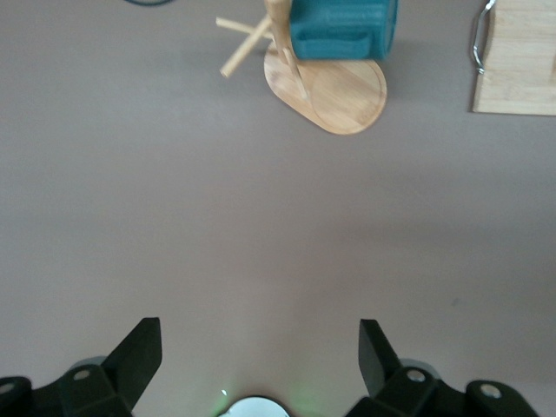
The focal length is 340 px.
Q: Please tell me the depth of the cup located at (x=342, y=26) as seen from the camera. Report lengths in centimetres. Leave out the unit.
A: 34.4
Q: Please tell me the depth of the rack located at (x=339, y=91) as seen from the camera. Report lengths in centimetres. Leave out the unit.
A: 57.0
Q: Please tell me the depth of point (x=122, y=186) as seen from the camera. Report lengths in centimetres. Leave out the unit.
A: 63.5
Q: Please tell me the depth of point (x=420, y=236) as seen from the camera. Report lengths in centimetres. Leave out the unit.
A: 63.2
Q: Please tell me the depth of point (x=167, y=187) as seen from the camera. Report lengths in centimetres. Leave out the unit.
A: 63.2
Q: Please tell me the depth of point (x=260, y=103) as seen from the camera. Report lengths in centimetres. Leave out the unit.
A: 59.1
